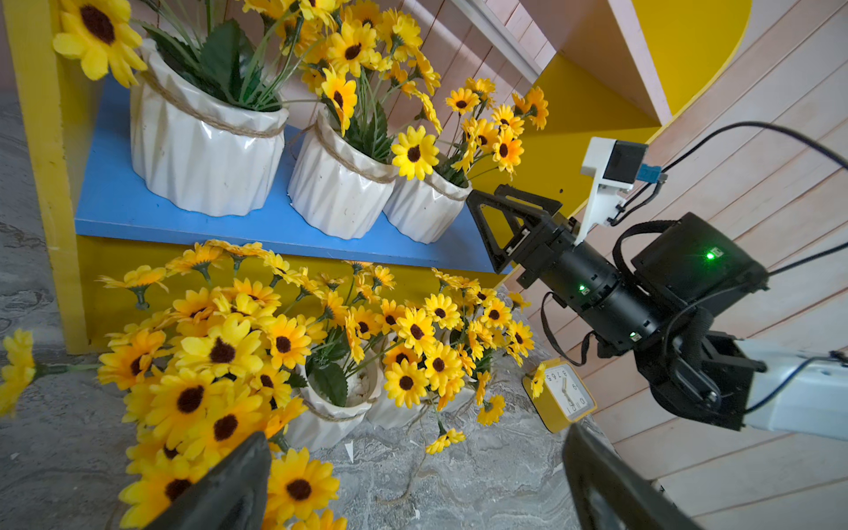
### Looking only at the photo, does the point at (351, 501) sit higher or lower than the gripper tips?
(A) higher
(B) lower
B

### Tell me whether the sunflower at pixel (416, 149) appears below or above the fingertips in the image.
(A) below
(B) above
B

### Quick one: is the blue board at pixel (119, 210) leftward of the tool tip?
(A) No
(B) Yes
B

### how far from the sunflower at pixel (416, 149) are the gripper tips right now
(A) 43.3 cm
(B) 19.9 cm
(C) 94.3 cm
B

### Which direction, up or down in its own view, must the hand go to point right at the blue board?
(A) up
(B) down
A

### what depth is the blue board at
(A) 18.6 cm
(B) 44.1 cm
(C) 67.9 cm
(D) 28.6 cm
A

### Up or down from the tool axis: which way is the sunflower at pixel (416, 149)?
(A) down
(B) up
B

